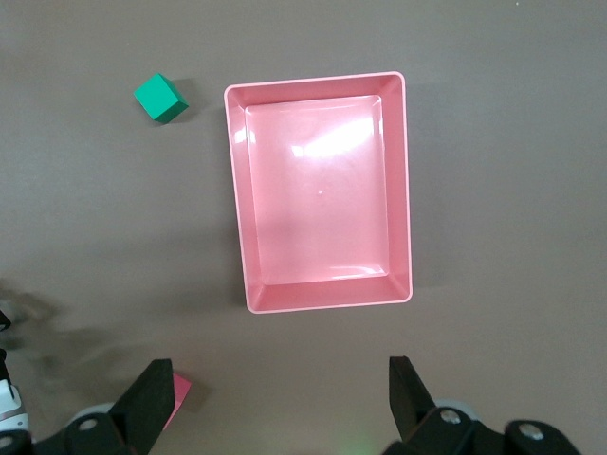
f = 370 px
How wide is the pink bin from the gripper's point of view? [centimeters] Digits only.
24.3
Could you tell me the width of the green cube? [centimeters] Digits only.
5.4
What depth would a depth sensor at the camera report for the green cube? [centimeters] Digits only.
53.2
